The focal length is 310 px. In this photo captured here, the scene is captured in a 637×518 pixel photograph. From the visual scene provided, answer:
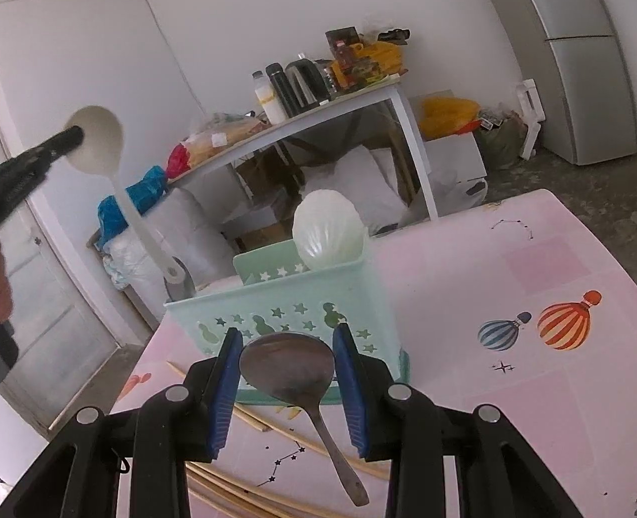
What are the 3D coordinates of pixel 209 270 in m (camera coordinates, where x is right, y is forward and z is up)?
(-0.419, 1.135, -0.042)

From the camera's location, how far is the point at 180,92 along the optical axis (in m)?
2.179

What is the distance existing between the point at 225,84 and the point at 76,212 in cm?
160.8

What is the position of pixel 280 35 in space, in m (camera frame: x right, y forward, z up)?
(-0.233, 1.862, 1.684)

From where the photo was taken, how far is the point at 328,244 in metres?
0.235

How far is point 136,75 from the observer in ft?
5.828

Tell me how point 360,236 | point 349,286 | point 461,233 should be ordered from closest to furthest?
point 349,286
point 360,236
point 461,233

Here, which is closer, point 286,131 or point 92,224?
point 286,131

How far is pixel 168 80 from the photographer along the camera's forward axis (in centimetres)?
207.3

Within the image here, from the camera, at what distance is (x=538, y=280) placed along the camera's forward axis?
0.285 metres

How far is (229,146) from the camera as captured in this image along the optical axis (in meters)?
1.151

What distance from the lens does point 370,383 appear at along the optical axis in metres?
0.084

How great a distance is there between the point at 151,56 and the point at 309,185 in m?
1.952

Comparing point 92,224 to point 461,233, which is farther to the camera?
point 92,224

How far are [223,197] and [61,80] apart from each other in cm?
151.8

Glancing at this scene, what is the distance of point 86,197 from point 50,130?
51.4 cm

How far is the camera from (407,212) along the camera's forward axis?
1.550 metres

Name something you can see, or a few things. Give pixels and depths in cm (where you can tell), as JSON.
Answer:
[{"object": "pink table", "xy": [539, 430]}, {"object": "white shell-shaped scoop", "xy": [329, 230], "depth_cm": 23.7}, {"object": "mint green utensil basket", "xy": [289, 315], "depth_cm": 22.7}, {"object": "cluttered white table", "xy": [314, 115], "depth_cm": 95.6}, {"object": "grey fridge", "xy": [564, 41]}, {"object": "metal spoon", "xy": [289, 365], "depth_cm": 11.4}]
